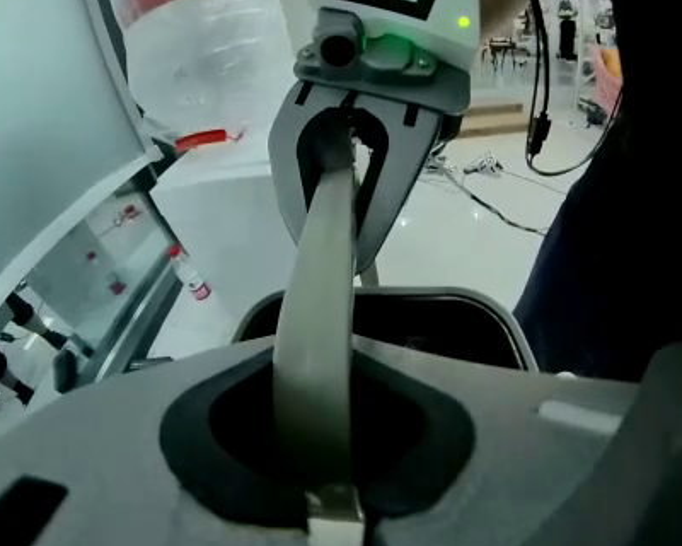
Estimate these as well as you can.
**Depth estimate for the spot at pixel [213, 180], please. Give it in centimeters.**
30.7 centimeters

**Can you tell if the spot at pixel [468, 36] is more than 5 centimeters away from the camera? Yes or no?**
Yes

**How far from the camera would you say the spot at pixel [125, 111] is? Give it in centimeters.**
54.9 centimeters

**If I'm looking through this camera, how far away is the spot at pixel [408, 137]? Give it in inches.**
4.8 inches

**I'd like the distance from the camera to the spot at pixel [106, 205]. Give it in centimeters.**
70.0 centimeters

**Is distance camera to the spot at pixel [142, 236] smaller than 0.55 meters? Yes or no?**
No

